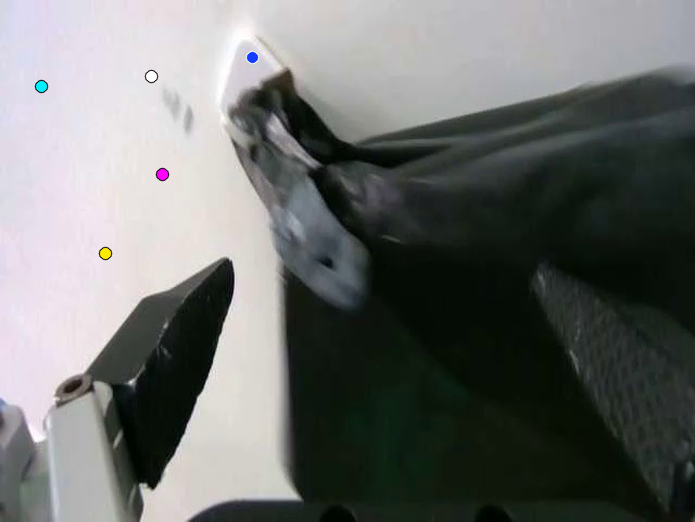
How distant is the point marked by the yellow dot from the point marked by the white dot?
~19.3 cm.
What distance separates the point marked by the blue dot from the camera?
~23.4 cm.
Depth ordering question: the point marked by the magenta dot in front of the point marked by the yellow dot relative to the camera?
Yes.
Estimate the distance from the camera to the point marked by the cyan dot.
~33.2 cm.
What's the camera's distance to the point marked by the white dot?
~27.7 cm.
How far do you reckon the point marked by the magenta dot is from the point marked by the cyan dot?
~14.3 cm.
